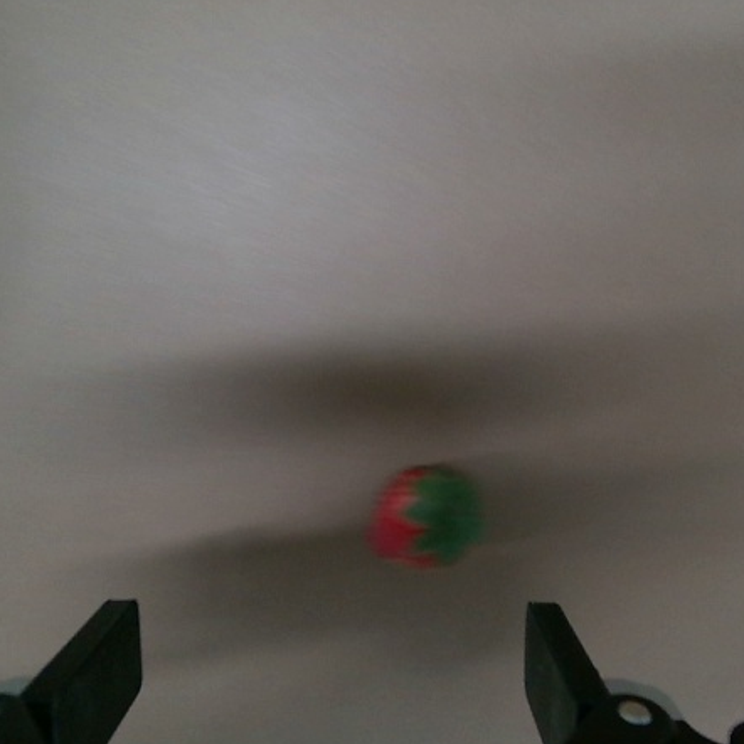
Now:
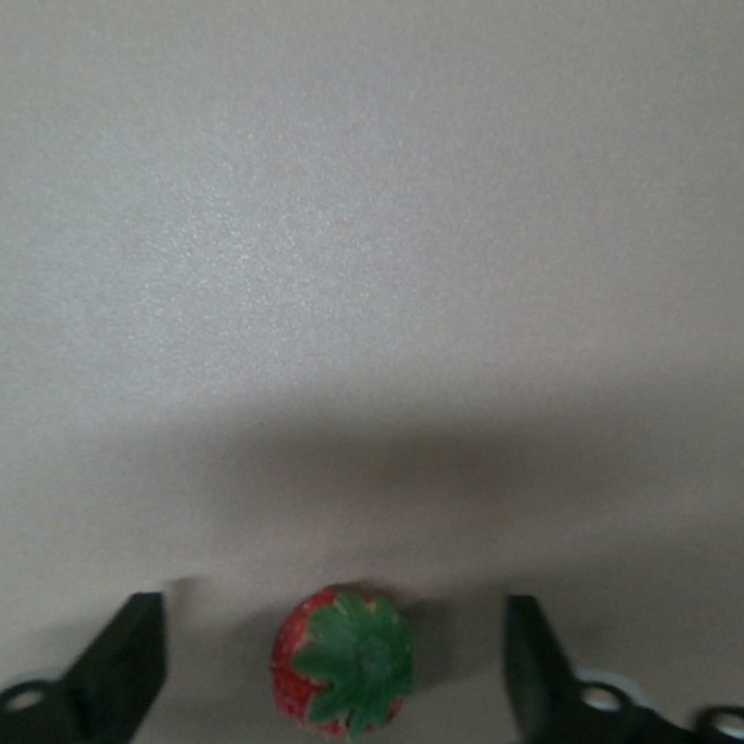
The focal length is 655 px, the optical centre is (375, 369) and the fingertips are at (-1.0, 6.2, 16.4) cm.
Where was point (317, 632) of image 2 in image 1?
[417, 494]
